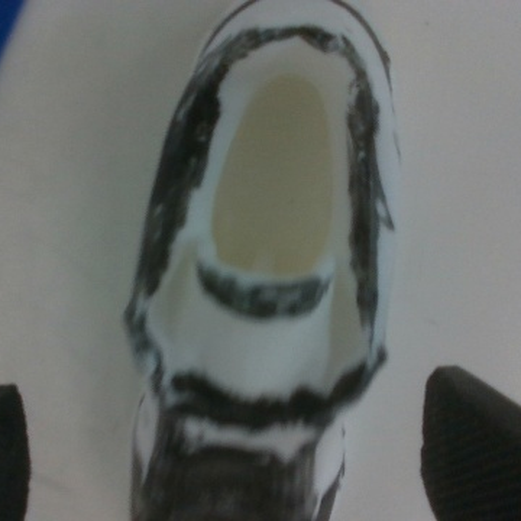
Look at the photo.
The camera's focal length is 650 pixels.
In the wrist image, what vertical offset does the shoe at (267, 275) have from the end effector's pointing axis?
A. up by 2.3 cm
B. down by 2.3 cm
A
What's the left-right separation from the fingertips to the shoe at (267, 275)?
right by 0.6 cm
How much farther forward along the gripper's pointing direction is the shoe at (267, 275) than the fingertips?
1.3 cm
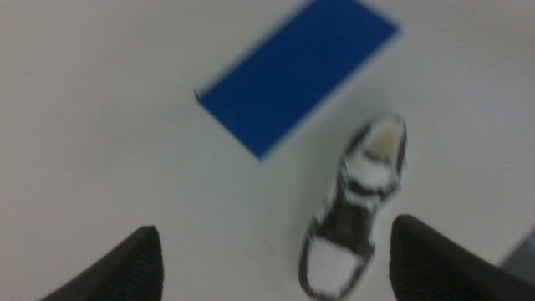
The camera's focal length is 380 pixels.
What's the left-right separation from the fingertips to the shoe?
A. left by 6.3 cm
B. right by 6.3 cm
B
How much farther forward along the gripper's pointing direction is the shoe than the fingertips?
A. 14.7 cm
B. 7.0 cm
A
